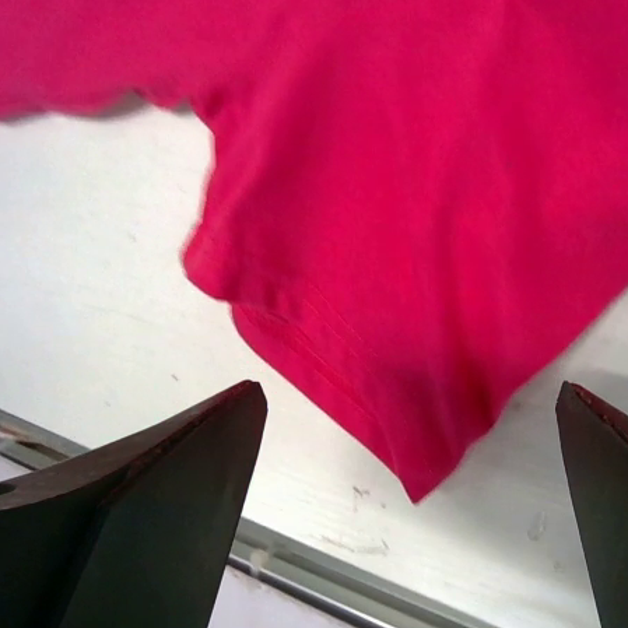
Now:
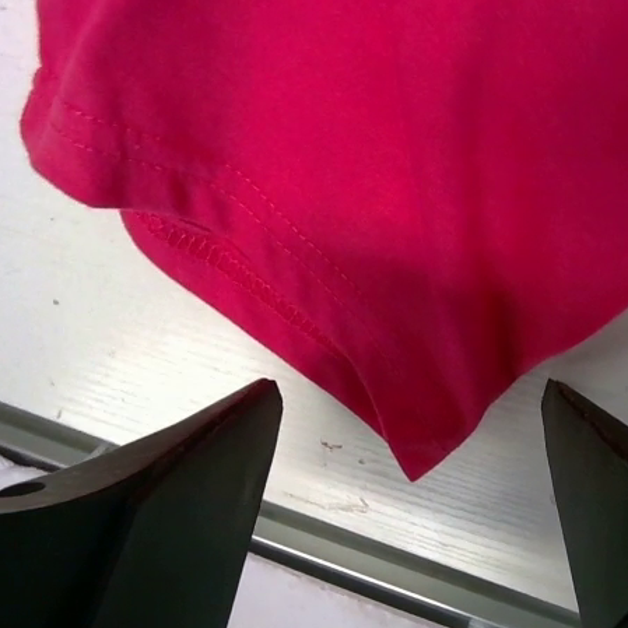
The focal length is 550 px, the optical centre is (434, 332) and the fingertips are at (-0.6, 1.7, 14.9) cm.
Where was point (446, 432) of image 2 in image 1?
[438, 461]
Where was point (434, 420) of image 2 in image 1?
[431, 454]
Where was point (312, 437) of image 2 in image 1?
[346, 483]
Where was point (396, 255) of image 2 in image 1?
[404, 337]
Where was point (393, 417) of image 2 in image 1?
[401, 452]
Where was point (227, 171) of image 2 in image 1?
[301, 281]
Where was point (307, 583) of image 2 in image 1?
[335, 627]
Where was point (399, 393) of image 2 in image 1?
[407, 435]
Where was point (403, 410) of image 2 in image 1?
[410, 448]
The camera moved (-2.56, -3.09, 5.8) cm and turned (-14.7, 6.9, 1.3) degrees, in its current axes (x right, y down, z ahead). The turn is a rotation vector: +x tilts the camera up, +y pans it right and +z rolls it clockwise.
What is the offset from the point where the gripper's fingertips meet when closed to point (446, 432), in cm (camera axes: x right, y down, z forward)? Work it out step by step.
Same point in image 1: (438, 461)
Lens distortion: small
Without the rotation = (438, 461) rotated by (14.7, -6.9, -1.3) degrees = (373, 318)
Disparity in y = 318 - 432 = -114 px
Pixels from centre = 318 - 332 = -14 px
Depth = (focal length × move down - pixels from centre × move ahead) / disparity = (550 × (-3.09) - (-14) × 5.8) / (-114) = (-1699.5 - (-81.2)) / (-114) = -1618.3 / (-114) = 14.2 cm
Right of the camera = (x - centre x) × depth / focal length = (446 - 434) × 14.2 / 550 = 0.3 cm
Down from the camera = (y - centre y) × depth / focal length = (432 - 332) × 14.2 / 550 = 2.6 cm
Offset = (right, down, depth) - fingertips = (0.3, 2.6, 14.2) - (-0.6, 1.7, 14.9) = (0.9, 0.9, -0.7) cm
Between the fingers? yes
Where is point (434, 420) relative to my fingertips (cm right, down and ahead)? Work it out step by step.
Same point in image 1: (431, 454)
Lens distortion: small
Without the rotation = (431, 454) rotated by (14.7, -6.9, -1.3) degrees = (366, 312)
Disparity in y = 312 - 420 = -108 px
Pixels from centre = 312 - 332 = -20 px
Depth = (focal length × move down - pixels from centre × move ahead) / disparity = (550 × (-3.09) - (-20) × 5.8) / (-108) = (-1699.5 - (-116)) / (-108) = -1583.5 / (-108) = 14.7 cm
Right of the camera = (x - centre x) × depth / focal length = (434 - 434) × 14.7 / 550 = 0.0 cm
Down from the camera = (y - centre y) × depth / focal length = (420 - 332) × 14.7 / 550 = 2.4 cm
Offset = (right, down, depth) - fingertips = (0.0, 2.4, 14.7) - (-0.6, 1.7, 14.9) = (0.6, 0.7, -0.2) cm
Between the fingers? yes
